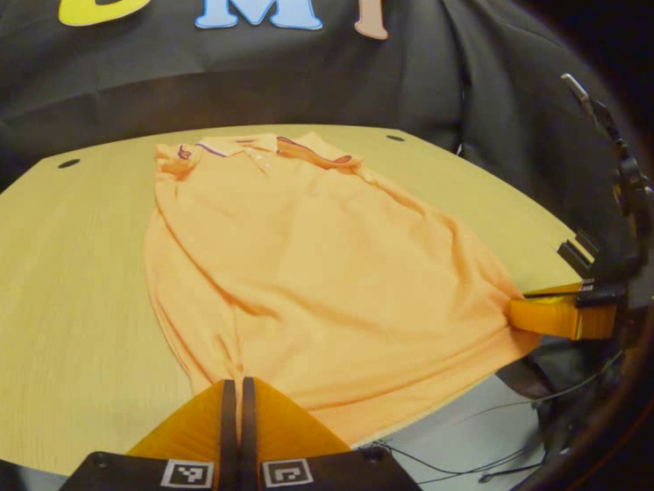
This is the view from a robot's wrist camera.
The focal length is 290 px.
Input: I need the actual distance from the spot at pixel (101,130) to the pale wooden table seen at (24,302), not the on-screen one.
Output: about 69.9 cm
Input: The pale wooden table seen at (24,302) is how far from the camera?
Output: about 13.4 cm
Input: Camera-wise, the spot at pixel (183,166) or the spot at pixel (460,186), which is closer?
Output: the spot at pixel (183,166)
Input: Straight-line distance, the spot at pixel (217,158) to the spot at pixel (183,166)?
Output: about 10.5 cm
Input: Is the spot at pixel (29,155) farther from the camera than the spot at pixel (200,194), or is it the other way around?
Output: the spot at pixel (29,155)
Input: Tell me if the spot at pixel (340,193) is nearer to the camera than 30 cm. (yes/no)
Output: no
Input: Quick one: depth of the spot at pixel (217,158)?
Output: about 45.8 cm
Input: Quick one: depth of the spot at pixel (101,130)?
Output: about 54.7 cm
